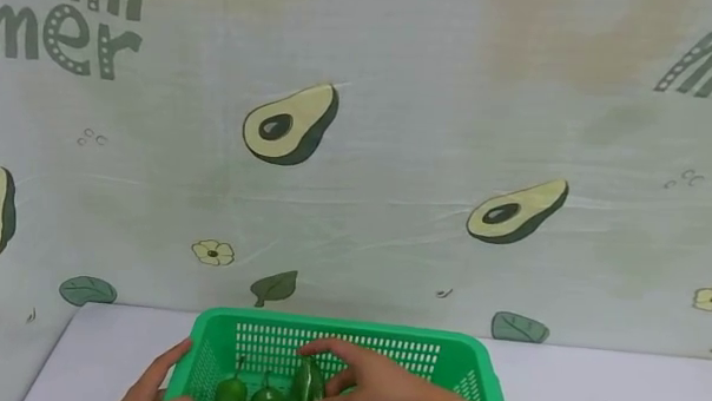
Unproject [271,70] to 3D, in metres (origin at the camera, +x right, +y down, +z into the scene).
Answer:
(-0.081, -0.133, 0.525)

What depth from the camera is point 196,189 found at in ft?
2.036

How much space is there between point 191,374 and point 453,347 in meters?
0.314

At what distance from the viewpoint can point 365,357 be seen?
0.579m

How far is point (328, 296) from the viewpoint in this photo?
2.455ft

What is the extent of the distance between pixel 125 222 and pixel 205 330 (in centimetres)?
19.2

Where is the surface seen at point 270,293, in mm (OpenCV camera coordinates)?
(-117, 144, 744)

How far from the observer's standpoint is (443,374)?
662mm

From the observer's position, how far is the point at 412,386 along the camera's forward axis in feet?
1.734

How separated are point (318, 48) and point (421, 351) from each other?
414 millimetres

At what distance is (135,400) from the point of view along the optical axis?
49.0cm

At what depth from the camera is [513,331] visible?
2.644 feet

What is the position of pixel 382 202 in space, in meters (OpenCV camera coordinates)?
(0.028, 0.004, 0.636)

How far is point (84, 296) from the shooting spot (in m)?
0.731

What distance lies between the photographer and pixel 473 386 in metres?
0.620
